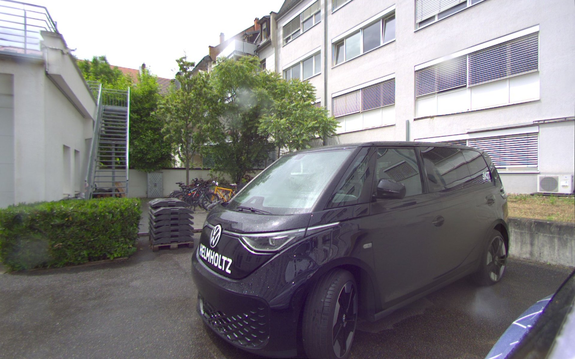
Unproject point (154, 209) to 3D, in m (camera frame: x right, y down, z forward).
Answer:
(-2.80, 0.69, 6.43)

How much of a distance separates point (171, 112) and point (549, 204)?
44.4 ft

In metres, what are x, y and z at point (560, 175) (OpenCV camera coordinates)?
(8.01, -0.01, 8.60)

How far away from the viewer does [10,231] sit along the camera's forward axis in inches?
183

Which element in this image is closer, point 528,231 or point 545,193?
point 528,231

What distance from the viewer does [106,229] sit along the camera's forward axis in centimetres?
536

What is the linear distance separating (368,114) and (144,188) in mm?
13393

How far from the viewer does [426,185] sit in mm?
3104

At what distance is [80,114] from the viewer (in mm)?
10696

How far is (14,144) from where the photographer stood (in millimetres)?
6234

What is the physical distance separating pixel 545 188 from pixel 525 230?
526 centimetres

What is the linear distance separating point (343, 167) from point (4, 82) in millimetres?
7996

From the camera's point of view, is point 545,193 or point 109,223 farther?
point 545,193

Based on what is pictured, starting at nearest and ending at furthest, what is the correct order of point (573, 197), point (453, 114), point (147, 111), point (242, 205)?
point (242, 205), point (573, 197), point (453, 114), point (147, 111)

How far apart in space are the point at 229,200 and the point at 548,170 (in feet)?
33.9

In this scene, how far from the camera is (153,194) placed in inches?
676

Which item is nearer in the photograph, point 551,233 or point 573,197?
point 551,233

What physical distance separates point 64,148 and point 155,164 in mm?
8720

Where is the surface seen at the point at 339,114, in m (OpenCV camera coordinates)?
(3.15, -3.36, 16.76)

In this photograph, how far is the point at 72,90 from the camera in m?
7.99

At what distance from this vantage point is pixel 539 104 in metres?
9.29

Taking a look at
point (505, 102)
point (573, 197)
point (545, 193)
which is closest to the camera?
point (573, 197)

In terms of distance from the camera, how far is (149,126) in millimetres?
17432
